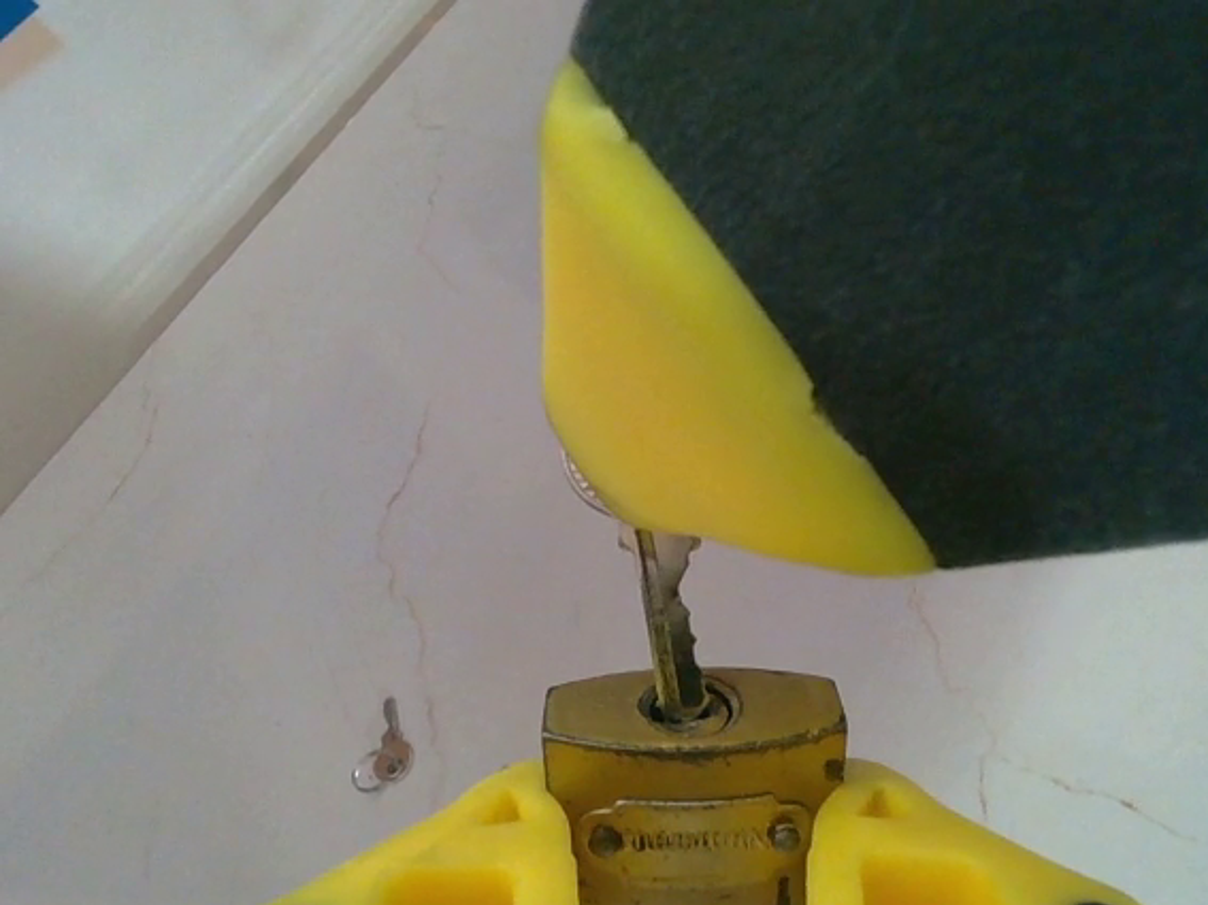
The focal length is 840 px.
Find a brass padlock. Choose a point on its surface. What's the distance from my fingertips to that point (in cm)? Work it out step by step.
Where the fingertips would meet: at (696, 821), depth ≈ 9.4 cm
Brass padlock: at (689, 814), depth ≈ 8.0 cm
Ahead = object depth − fingertip depth = 8.0 − 9.4 = -1.4 cm
Right of the fingertips ≈ -0.1 cm
Down from the fingertips ≈ -0.6 cm
Distance = √(ahead² + right² + down²) = √((-1.4)² + (-0.1)² + (-0.6)²) = 1.5 cm
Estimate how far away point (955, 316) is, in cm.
4.2
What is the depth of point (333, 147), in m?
0.506
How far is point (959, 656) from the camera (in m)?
0.239
